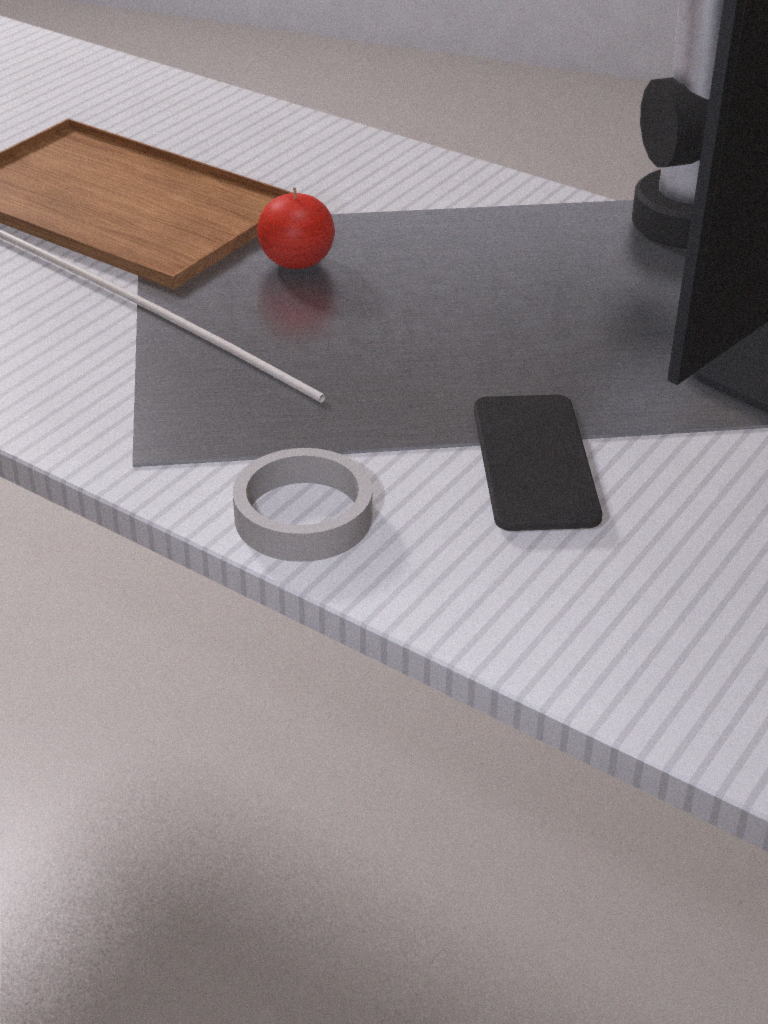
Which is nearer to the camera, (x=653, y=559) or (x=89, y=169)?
(x=653, y=559)

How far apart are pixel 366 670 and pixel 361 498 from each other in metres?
1.248

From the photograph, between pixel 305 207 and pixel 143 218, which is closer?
pixel 305 207

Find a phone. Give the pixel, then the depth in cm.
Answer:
(536, 463), 105.6 cm

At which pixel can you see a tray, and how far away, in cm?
(128, 202), 137.1 cm

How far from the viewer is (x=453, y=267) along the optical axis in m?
1.288

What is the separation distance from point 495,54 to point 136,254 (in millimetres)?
2965

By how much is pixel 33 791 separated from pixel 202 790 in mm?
230

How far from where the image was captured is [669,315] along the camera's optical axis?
4.030 feet

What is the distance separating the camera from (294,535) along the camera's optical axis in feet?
3.197

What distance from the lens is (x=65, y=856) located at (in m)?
1.956

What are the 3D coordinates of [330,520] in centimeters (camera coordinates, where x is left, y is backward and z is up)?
(3.5, -98.4, -0.6)

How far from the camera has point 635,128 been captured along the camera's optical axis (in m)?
3.709

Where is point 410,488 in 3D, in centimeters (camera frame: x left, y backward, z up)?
(-1.9, -105.1, 1.6)

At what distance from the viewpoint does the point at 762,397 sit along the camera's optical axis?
1119 millimetres

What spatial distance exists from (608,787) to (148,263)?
3.593ft

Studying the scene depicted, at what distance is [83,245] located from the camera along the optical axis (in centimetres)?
129.4

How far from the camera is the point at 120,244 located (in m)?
1.309

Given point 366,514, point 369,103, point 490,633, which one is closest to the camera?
point 490,633
